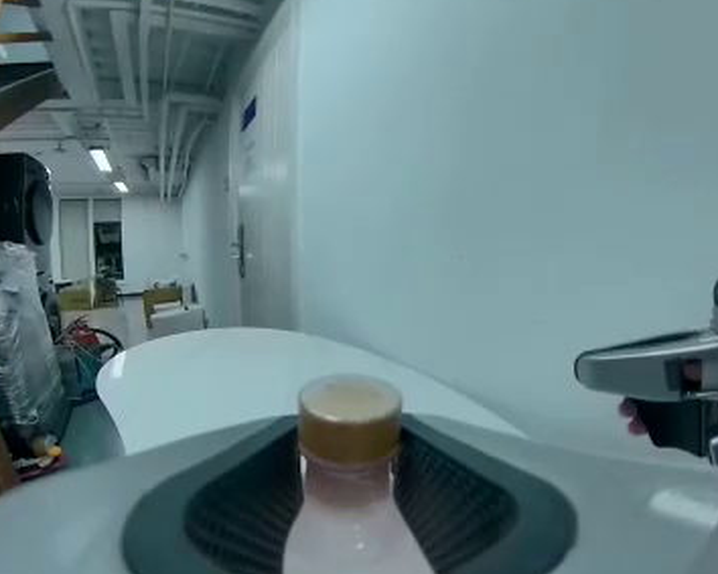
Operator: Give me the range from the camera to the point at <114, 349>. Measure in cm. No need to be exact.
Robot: About 188 centimetres
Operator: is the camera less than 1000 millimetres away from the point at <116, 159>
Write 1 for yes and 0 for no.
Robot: 0
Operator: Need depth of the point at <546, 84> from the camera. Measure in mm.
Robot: About 359 millimetres
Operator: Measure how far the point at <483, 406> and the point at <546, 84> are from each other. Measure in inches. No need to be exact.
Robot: About 21 inches
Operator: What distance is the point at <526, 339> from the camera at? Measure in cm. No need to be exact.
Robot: About 45 centimetres
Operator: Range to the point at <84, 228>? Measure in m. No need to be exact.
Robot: About 2.97 metres
